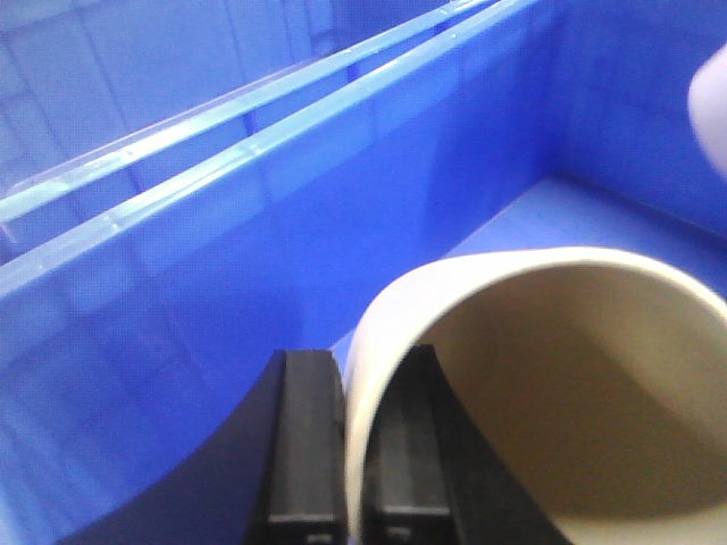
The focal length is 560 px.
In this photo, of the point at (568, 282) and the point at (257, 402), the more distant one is the point at (568, 282).
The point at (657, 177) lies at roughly 16 in from the camera.
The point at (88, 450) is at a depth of 10 in.
